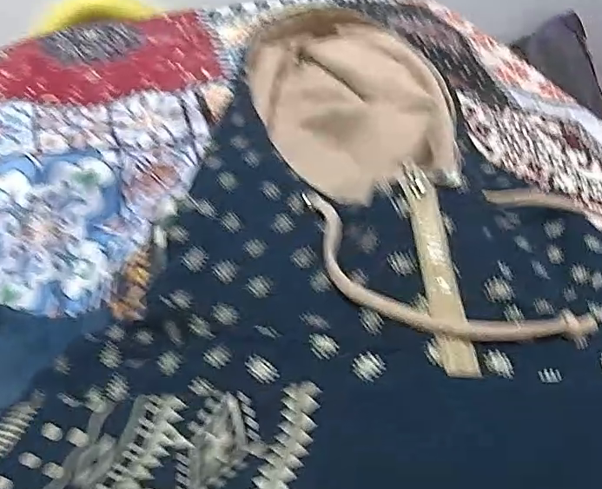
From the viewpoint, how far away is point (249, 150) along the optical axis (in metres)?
0.332

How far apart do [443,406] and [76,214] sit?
29.7cm

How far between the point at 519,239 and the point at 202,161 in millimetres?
197

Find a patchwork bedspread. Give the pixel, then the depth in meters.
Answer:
(38, 208), 0.353 meters

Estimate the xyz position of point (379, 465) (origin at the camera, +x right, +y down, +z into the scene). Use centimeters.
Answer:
(2.7, 7.7, 17.4)

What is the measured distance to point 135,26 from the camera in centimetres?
51.2

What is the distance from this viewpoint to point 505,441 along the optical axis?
17.4 cm

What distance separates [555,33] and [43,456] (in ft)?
4.595

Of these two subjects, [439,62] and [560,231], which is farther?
[439,62]

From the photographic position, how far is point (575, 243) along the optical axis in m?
0.255

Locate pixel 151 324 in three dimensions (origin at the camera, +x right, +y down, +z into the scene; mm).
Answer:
(-76, 38, 261)

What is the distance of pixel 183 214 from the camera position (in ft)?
0.976

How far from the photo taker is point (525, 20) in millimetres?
1309

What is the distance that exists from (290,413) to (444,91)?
266 mm

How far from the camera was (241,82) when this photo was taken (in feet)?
1.250

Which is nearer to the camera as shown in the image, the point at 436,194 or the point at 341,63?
the point at 436,194

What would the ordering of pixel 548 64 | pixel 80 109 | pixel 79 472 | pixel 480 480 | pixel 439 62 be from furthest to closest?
pixel 548 64
pixel 439 62
pixel 80 109
pixel 79 472
pixel 480 480

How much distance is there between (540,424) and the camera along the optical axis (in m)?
0.176
